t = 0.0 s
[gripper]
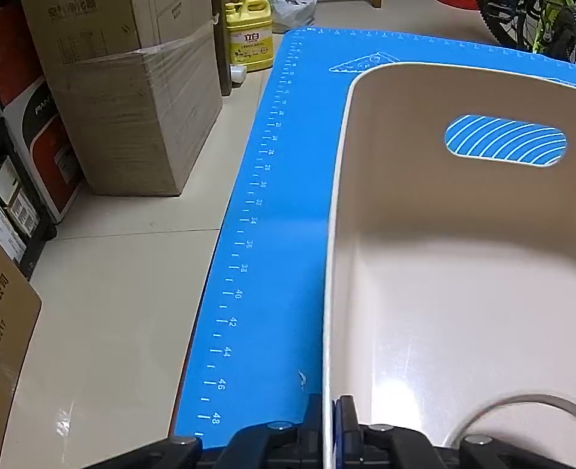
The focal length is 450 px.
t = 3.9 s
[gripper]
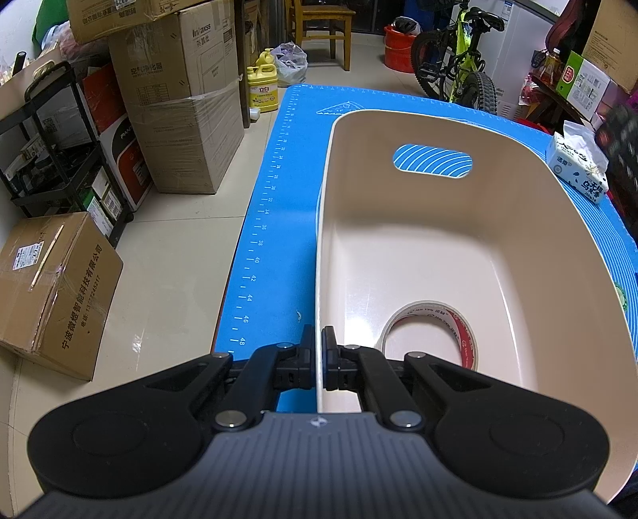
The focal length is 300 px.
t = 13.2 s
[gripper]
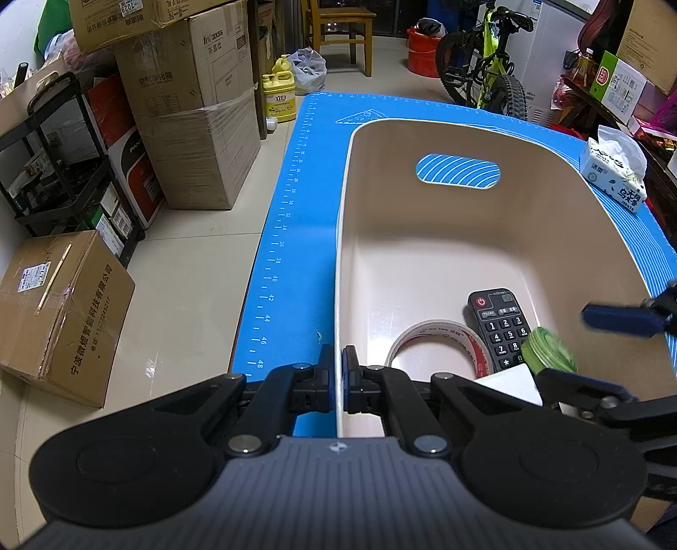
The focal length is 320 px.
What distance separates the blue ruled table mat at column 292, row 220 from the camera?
32 centimetres.
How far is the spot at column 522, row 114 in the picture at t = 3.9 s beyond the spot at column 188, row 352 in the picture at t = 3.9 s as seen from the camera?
About 45 centimetres.
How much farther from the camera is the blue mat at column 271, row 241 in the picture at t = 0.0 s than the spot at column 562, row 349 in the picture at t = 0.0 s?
Roughly 7 centimetres.
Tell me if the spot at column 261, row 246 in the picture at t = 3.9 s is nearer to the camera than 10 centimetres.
no
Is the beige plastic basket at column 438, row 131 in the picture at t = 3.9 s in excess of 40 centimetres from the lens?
no
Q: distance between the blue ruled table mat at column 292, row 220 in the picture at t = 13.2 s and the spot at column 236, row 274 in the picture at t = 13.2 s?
Around 58 centimetres, point to point.
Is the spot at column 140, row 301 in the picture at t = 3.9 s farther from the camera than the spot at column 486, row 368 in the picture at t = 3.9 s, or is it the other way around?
That would be the spot at column 140, row 301 in the picture at t = 3.9 s.
